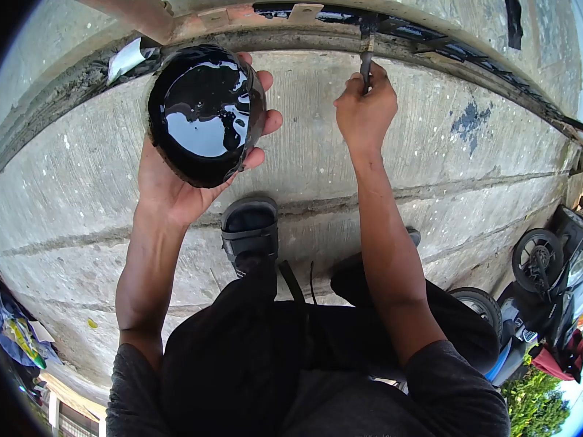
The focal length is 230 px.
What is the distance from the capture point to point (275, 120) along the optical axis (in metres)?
0.14

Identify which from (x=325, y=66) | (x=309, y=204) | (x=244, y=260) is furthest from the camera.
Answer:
(x=309, y=204)

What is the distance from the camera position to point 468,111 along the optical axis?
0.37m

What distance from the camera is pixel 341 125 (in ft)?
0.81

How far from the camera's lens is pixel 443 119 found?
38.0 centimetres

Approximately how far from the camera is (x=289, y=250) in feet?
1.75

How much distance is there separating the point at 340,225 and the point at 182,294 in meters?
0.48

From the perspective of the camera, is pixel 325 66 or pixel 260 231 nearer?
pixel 325 66

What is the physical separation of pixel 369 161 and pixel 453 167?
16.31 inches

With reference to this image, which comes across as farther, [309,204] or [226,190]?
[309,204]

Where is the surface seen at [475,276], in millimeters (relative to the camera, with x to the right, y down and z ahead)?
(1077, 365, 967)

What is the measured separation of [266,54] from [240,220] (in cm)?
29.1

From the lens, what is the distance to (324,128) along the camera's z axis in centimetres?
36.5

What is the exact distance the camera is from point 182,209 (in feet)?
0.57

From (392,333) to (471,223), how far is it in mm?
688

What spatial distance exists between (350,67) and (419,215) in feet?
1.43

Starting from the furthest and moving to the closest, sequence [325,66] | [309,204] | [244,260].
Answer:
[309,204] > [244,260] > [325,66]

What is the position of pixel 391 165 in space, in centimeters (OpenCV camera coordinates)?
(21.3, -11.4, 43.7)

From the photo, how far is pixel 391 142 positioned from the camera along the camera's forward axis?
0.40 metres

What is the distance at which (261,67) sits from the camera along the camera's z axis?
0.28m

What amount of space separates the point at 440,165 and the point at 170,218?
572 mm

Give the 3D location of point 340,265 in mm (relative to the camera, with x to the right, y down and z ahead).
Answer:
(132, 129, 589)
